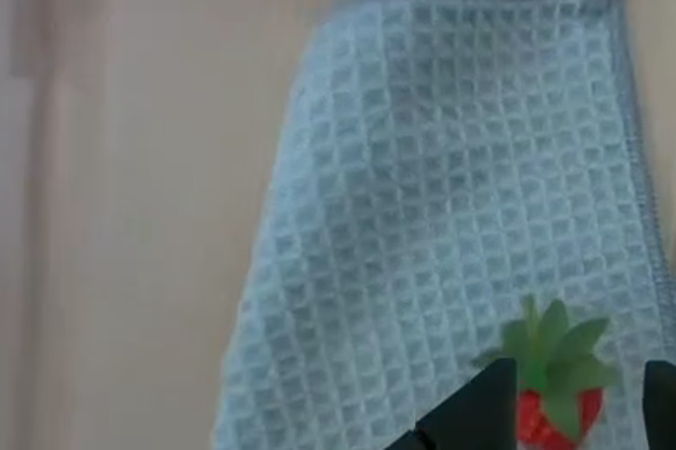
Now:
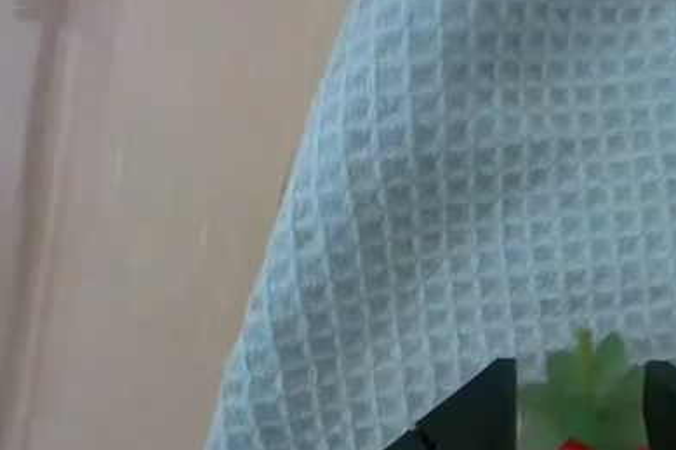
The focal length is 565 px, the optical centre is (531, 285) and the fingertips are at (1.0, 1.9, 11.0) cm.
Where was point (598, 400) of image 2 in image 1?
[546, 356]
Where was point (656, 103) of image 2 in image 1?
[573, 107]
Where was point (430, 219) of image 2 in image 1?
[390, 221]
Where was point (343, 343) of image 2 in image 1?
[324, 332]
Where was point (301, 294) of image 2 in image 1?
[286, 293]
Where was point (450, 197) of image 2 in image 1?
[406, 200]
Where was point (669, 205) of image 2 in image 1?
[593, 191]
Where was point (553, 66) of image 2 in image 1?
[483, 83]
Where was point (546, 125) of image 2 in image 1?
[482, 133]
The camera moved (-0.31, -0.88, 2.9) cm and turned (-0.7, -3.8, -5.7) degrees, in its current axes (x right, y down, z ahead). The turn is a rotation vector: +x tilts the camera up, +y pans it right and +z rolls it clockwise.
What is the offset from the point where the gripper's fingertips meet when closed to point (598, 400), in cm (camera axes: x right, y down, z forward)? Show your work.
Match in image 1: (546, 356)
Lens distortion: small
Without the rotation = (546, 356) rotated by (0.7, 3.8, 5.7) degrees = (577, 352)
Parallax in y = 352 - 400 = -48 px
Pixels from centre = 352 - 285 = 67 px
Depth = (focal length · move down - pixels from centre · move ahead) / parallax = (565 · (-0.88) - 67 · 2.9) / (-48) = (-497.2 - 194.3) / (-48) = -691.5 / (-48) = 14.4 cm
Right of the camera = (x - centre x) · depth / focal length = (598 - 531) · 14.4 / 565 = 1.7 cm
Down from the camera = (y - centre y) · depth / focal length = (400 - 285) · 14.4 / 565 = 2.9 cm
Offset = (right, down, depth) - fingertips = (1.7, 2.9, 14.4) - (1.0, 1.9, 11.0) = (0.7, 1.0, 3.4) cm
Between the fingers? no
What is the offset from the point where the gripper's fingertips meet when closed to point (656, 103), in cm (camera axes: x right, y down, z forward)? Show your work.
Match in image 1: (573, 107)
Lens distortion: small
Without the rotation = (573, 107) rotated by (0.7, 3.8, 5.7) degrees = (629, 105)
Parallax in x = 629 - 656 = -27 px
Pixels from centre = 629 - 531 = 98 px
Depth = (focal length · move right - pixels from centre · move ahead) / parallax = (565 · (-0.31) - 98 · 2.9) / (-27) = (-175.15 - 284.2) / (-27) = -459.35 / (-27) = 17.0 cm
Right of the camera = (x - centre x) · depth / focal length = (656 - 531) · 17.0 / 565 = 3.8 cm
Down from the camera = (y - centre y) · depth / focal length = (103 - 285) · 17.0 / 565 = -5.5 cm
Offset = (right, down, depth) - fingertips = (3.8, -5.5, 17.0) - (1.0, 1.9, 11.0) = (2.8, -7.4, 6.0) cm
Between the fingers? no
